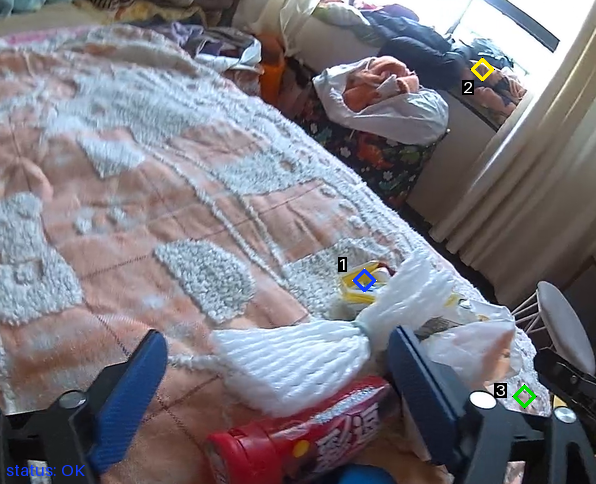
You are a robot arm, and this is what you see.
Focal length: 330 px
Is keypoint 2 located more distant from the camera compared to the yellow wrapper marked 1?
yes
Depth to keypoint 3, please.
25.2cm
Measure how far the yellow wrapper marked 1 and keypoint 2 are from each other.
140.2cm
